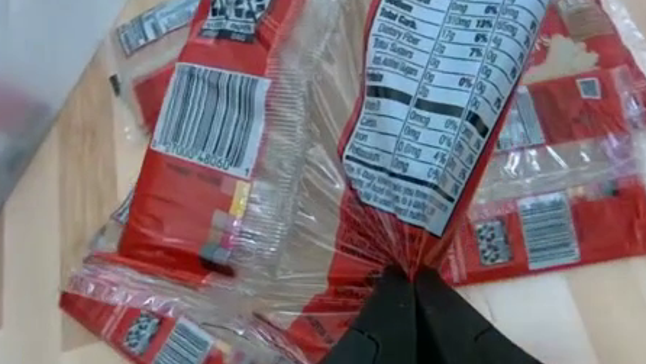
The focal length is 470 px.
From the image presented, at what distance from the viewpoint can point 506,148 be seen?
263 millimetres

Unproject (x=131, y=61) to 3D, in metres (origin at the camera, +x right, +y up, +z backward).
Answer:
(-0.149, 0.093, -0.377)

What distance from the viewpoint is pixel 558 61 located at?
10.94 inches

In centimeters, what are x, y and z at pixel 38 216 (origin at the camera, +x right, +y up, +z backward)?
(-20.4, -2.5, -34.5)

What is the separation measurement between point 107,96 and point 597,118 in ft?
1.121

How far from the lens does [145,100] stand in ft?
1.156

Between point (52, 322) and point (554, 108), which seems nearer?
point (554, 108)

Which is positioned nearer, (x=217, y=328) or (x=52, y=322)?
(x=217, y=328)

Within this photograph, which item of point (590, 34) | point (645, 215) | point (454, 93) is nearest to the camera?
point (454, 93)

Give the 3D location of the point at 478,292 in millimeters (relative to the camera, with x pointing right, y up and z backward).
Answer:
(88, -62, -256)

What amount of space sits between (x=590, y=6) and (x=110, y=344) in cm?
36.5

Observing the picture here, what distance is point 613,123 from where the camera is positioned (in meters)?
0.259

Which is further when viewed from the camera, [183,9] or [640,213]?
[183,9]

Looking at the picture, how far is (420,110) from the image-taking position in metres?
0.124

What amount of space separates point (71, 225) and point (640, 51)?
39.7 centimetres

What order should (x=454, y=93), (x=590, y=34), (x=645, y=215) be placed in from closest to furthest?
1. (x=454, y=93)
2. (x=645, y=215)
3. (x=590, y=34)

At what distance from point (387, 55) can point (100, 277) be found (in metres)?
0.248

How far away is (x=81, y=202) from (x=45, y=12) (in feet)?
0.443

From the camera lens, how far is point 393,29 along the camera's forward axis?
131mm

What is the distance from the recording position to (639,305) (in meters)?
0.234

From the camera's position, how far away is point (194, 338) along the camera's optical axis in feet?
0.868

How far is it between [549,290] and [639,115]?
0.116 m

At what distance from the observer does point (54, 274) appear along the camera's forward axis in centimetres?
32.4
